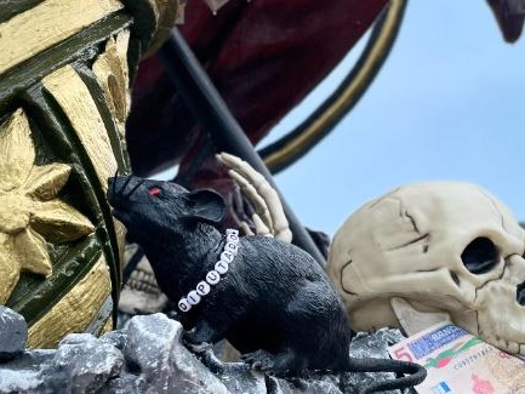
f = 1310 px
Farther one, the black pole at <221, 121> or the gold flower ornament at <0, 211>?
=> the black pole
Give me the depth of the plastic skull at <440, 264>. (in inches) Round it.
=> 49 in
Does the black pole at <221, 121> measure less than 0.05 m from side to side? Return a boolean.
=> true
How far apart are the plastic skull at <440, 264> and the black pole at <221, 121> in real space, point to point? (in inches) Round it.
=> 15 in
